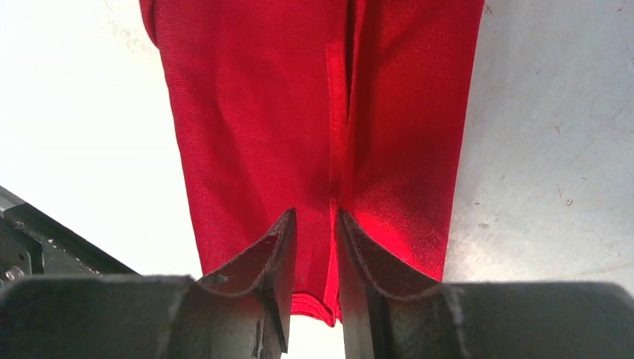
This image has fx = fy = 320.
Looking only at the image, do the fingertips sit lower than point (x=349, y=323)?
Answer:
No.
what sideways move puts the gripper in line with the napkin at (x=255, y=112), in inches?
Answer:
1.2in left.
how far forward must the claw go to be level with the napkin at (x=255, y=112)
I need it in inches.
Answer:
Approximately 1.6in.
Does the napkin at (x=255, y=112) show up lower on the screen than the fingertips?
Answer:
No.
